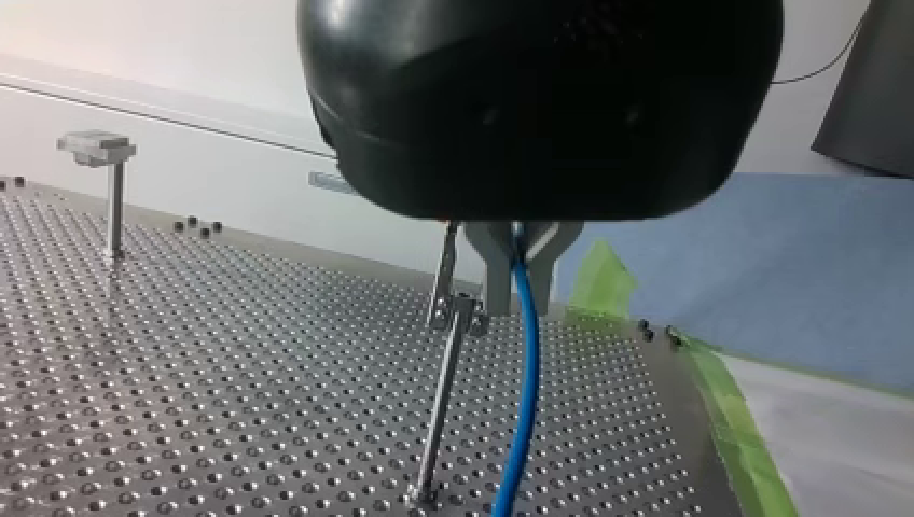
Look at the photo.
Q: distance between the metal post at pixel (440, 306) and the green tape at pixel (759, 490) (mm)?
281 millimetres
